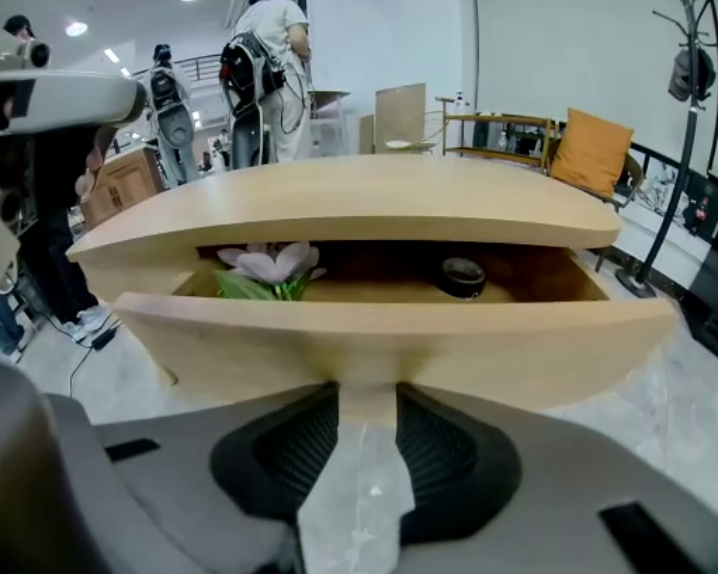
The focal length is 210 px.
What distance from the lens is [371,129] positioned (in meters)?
1.865

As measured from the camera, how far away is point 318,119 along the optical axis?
1840mm

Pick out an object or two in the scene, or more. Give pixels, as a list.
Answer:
- pink flower [271,264]

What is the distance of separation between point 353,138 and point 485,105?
143.4 cm

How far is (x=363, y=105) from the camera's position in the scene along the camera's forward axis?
1802mm

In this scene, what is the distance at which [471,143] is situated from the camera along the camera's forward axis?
1.402 m

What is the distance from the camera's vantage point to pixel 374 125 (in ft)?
5.940

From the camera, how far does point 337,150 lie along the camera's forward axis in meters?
2.210

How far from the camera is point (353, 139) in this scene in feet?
6.899

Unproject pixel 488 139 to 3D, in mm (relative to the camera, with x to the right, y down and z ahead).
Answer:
(1149, -1312, 1461)

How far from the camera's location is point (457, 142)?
127.6 centimetres

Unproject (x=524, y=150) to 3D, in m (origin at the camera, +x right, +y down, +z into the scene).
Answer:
(1.344, -1.101, 1.254)
